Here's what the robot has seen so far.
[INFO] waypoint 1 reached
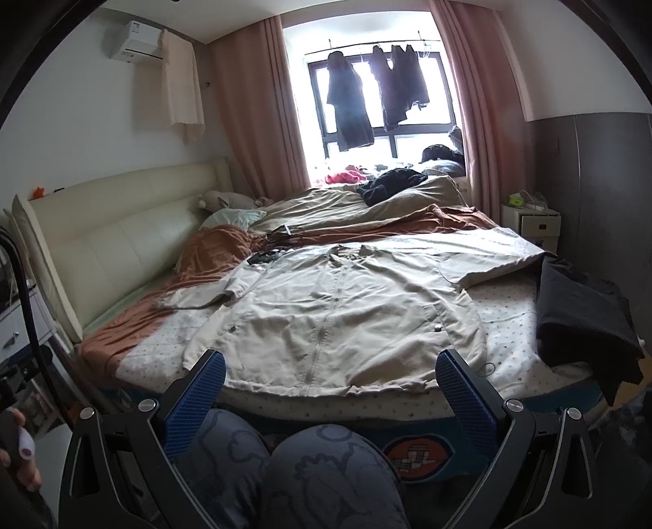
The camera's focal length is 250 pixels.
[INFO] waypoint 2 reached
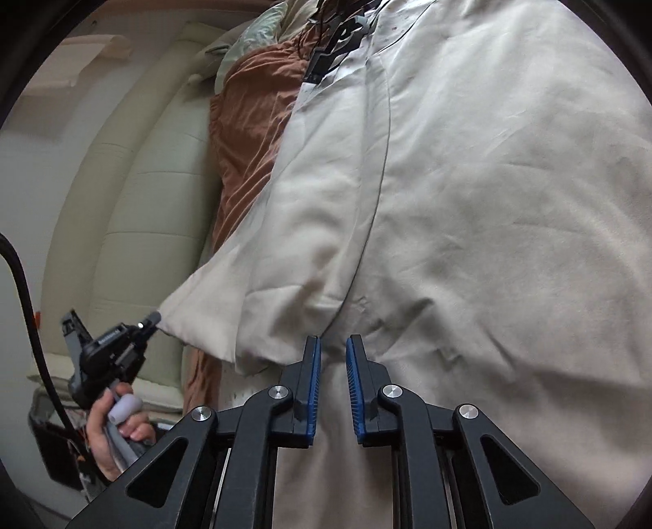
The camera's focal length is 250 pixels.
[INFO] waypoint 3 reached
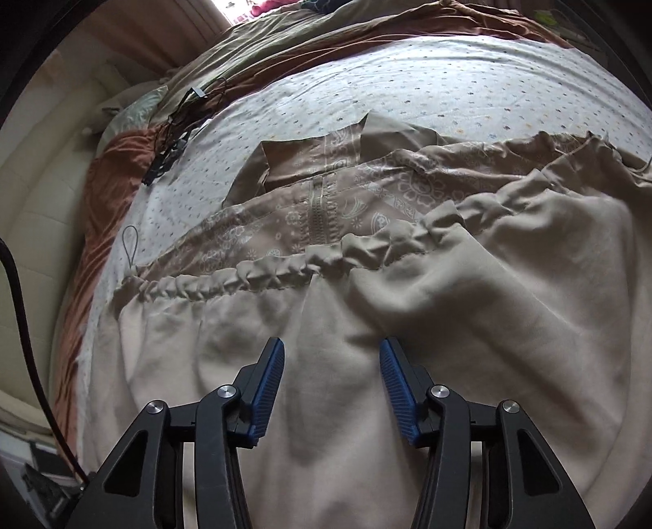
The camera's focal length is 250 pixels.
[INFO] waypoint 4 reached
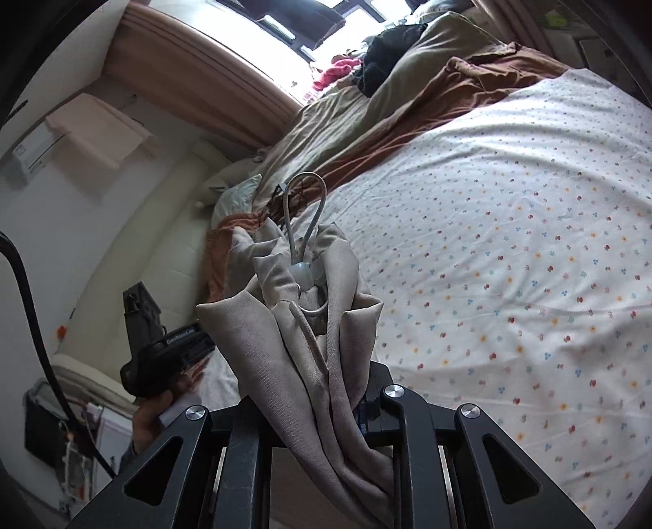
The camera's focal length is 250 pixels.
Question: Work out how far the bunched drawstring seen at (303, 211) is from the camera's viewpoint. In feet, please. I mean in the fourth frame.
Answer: 2.7 feet

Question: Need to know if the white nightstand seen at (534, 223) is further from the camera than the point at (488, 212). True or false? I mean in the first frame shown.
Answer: false

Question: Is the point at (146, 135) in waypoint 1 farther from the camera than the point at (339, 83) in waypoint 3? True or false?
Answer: true

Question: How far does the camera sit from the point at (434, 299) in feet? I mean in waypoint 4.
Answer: 0.9 feet

